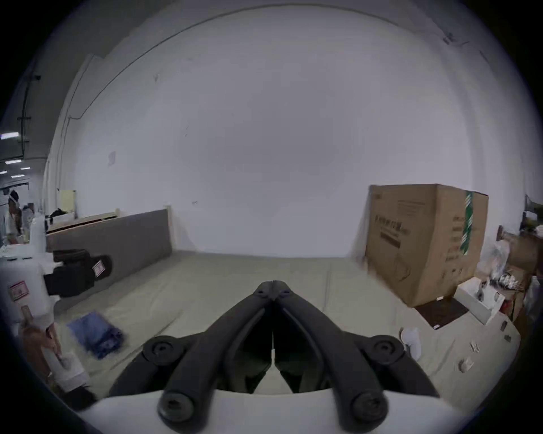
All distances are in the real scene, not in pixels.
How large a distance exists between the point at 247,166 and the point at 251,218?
0.353 meters

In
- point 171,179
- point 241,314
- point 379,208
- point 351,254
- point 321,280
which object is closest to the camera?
point 241,314

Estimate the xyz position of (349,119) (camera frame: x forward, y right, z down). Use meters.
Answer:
(0.874, 0.525, -0.658)

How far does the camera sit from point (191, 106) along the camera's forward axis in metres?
1.019

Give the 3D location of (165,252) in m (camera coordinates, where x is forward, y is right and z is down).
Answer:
(1.074, -0.839, 0.276)

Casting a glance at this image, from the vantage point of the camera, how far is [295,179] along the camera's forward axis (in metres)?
1.003

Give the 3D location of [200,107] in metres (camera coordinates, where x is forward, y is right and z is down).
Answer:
(1.011, -0.564, -0.877)

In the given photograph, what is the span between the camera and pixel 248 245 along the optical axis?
1.123m

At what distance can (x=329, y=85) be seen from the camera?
0.844 m

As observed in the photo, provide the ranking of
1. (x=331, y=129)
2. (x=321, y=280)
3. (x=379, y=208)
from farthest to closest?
(x=331, y=129) > (x=379, y=208) > (x=321, y=280)

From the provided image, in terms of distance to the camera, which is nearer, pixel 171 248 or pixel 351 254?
pixel 351 254

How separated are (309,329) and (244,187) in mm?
1054

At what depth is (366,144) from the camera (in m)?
0.884

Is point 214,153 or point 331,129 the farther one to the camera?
point 214,153

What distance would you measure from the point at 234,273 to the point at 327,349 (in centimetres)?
88.0

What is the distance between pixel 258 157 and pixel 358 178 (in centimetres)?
67.5

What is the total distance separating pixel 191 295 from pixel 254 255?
1.858 feet

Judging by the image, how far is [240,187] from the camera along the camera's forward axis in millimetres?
1065

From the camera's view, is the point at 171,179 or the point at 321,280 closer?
the point at 321,280

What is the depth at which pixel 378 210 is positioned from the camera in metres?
0.842

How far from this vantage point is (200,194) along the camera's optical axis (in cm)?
112.2

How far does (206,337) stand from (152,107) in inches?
76.18

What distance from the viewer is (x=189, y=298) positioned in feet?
1.939
